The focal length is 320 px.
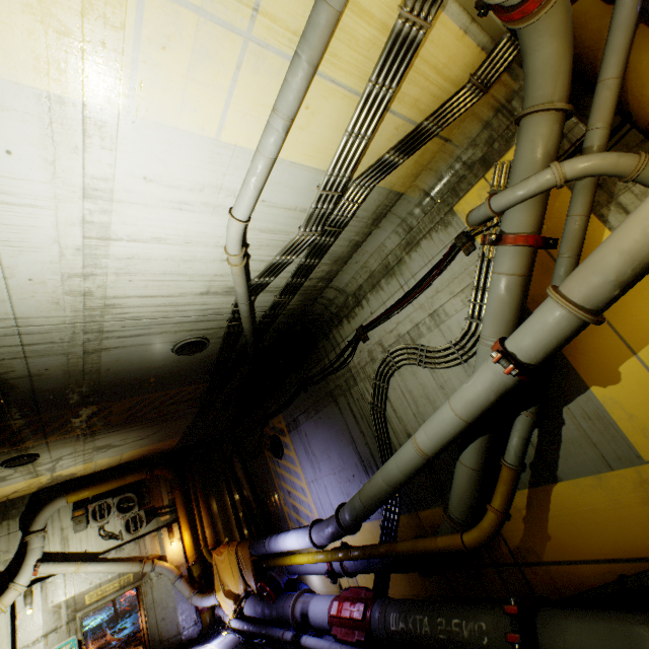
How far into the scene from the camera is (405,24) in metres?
3.38

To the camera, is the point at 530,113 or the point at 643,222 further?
the point at 530,113

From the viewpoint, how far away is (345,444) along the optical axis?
27.7ft

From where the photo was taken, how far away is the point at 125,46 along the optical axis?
9.04 ft

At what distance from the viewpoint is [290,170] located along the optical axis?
4523 mm

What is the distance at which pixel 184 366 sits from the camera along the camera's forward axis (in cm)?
846

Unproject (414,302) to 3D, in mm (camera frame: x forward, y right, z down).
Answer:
(6480, 1792, -435)

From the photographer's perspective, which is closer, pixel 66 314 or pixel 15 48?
pixel 15 48

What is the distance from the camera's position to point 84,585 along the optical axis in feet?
38.7

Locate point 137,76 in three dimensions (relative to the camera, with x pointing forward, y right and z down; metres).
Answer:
(2.96, -1.71, -2.26)

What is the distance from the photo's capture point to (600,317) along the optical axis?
3.54m

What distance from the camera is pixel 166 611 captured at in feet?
41.3

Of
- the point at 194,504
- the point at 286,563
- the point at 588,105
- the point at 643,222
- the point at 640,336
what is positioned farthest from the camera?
the point at 194,504

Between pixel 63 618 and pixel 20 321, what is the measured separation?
1292 cm

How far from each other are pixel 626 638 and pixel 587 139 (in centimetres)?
560

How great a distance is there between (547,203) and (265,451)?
36.7ft

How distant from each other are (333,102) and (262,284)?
11.1 feet

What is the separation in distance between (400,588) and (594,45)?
1011 centimetres

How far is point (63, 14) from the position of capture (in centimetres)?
246

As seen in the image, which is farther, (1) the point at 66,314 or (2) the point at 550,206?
(1) the point at 66,314

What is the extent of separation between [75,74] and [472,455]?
6.48m

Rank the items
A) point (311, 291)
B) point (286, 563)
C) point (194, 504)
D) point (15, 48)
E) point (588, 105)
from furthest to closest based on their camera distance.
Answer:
point (194, 504) → point (286, 563) → point (311, 291) → point (588, 105) → point (15, 48)

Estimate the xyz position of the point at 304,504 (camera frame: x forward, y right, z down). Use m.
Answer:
(10.17, -0.62, 5.64)
